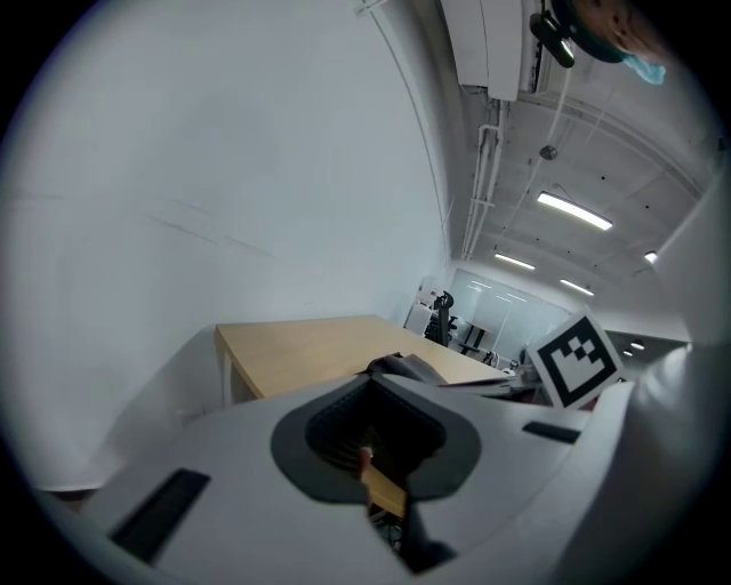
### depth from camera for the spot at pixel (x=223, y=240)
a. 0.18 m
b. 0.60 m
c. 0.33 m
d. 1.09 m
c. 0.33 m

### What's the distance to the spot at pixel (x=473, y=302) from the camera position?
a. 2.58 m
b. 4.28 m
b. 4.28 m

### Distance of the spot at pixel (x=449, y=234) from the lens?
a. 2.98 m
b. 1.39 m
a. 2.98 m

### Say the depth of the spot at pixel (x=491, y=335).
a. 6.65 m
b. 3.99 m
b. 3.99 m

### How far away does the spot at pixel (x=464, y=249) sit from the point where this was shot?
a. 16.88 m
b. 3.88 m
c. 8.10 m
d. 1.86 m
b. 3.88 m

### Estimate, in the real 3D scene, the distance from the spot at pixel (x=427, y=274) to the spot at pixel (x=258, y=203).
a. 2.38 m
b. 1.11 m
a. 2.38 m

### Less than 5 m between the lens and the spot at pixel (x=427, y=274)?
a. No
b. Yes
b. Yes

### camera to the spot at pixel (x=258, y=203) distance pls
a. 0.37 m
b. 0.79 m
c. 0.18 m
d. 0.08 m
a. 0.37 m

